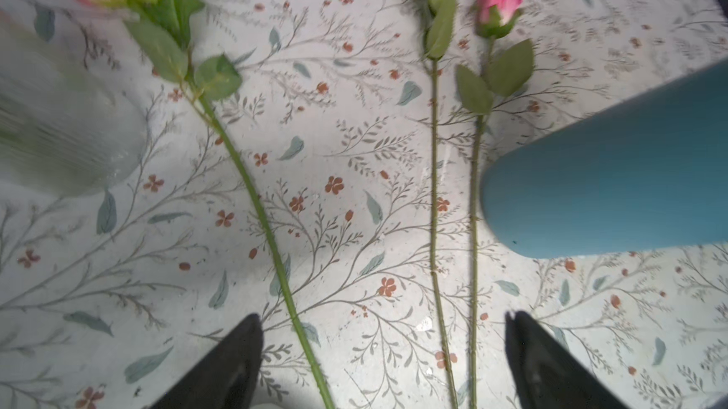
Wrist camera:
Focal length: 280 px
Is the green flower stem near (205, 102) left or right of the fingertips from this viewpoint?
left
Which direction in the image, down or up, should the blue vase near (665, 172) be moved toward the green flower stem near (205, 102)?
up
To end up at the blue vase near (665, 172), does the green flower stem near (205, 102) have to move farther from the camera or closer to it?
closer
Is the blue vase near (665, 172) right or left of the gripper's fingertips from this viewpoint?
right
